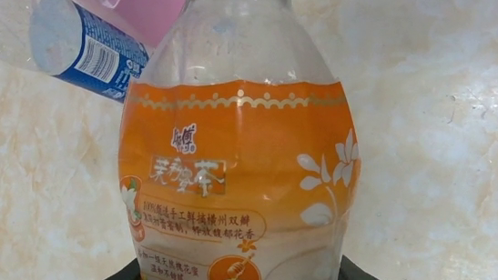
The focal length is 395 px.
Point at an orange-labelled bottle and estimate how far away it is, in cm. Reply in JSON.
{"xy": [240, 207], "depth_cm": 7.9}
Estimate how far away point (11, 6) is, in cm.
22.6
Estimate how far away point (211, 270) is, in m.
0.085
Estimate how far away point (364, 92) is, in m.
0.321
